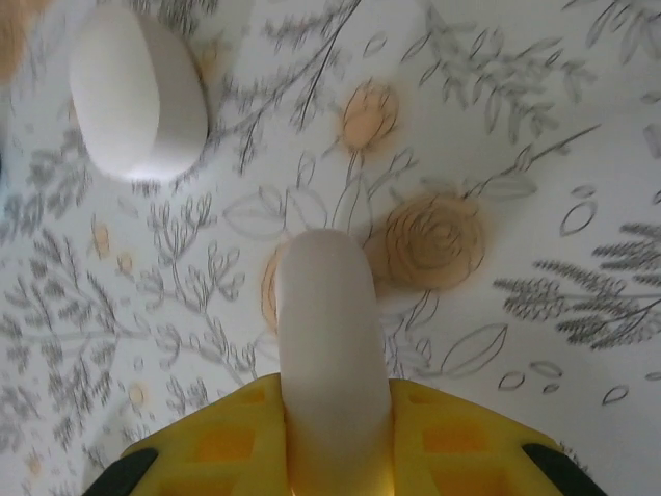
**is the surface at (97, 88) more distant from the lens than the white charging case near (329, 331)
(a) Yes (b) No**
(a)

